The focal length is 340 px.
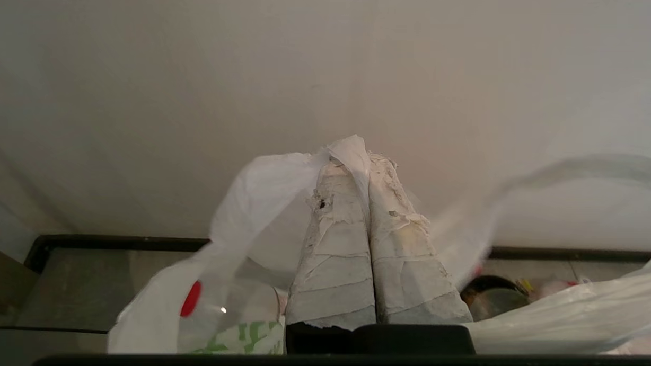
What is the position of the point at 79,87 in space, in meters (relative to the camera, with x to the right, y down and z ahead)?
(-0.310, -0.121, 0.432)

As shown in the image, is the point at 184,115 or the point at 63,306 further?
the point at 63,306

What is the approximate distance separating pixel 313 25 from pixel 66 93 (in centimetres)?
33.1

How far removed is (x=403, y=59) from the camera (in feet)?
1.30

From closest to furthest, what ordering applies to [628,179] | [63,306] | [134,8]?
[134,8]
[628,179]
[63,306]

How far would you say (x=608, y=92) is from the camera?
0.43 metres

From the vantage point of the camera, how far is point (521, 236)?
76.3 centimetres

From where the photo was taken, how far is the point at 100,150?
530mm

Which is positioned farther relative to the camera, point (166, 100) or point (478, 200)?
point (478, 200)

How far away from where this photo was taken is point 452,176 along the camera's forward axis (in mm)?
579

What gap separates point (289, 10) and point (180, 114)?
0.21 meters

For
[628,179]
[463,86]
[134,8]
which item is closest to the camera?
[134,8]

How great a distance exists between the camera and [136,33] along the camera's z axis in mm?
374

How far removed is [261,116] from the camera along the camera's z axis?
470 millimetres

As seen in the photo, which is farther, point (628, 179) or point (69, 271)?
point (69, 271)

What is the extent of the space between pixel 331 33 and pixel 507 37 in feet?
0.64

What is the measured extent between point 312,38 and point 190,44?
0.14m

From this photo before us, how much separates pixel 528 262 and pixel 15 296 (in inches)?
43.30

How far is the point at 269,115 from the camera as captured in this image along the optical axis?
1.534 ft

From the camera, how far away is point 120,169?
56.7cm

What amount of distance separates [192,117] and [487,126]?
16.22 inches

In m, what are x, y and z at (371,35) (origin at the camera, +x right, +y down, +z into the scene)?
(0.050, -0.161, 0.373)

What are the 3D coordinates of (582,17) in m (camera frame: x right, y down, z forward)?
(0.271, -0.175, 0.355)
